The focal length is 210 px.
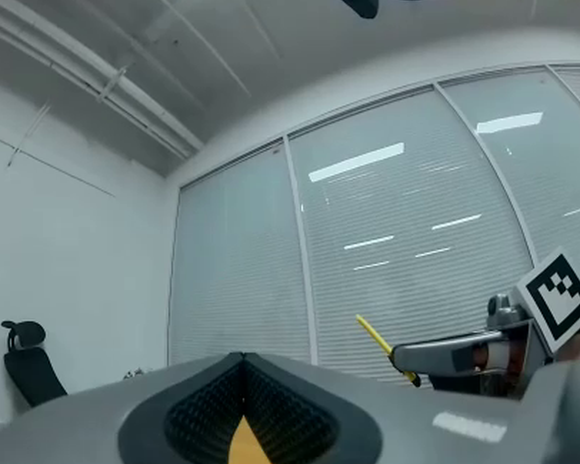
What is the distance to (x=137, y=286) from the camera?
137.0 centimetres

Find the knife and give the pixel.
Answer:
(383,344)

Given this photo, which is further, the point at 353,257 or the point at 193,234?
the point at 193,234

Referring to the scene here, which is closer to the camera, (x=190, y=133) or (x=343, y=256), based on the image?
(x=343, y=256)

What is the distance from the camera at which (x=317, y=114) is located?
1.468 metres

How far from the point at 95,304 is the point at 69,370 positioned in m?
0.473

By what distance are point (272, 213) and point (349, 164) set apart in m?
0.536

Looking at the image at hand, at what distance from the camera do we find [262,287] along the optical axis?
117.2cm

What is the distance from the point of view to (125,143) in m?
1.580

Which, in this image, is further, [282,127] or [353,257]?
[282,127]

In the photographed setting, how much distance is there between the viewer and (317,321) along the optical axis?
39.21 inches

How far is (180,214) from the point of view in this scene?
5.458ft

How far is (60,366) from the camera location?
668 mm

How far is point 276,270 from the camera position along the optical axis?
3.875 ft

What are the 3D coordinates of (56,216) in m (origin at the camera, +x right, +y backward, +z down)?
(-1.492, -0.903, -0.152)

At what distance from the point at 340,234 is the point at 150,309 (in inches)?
58.05

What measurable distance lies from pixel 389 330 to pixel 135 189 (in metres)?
2.099

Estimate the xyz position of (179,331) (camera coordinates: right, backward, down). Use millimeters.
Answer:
(-744, -1251, 693)
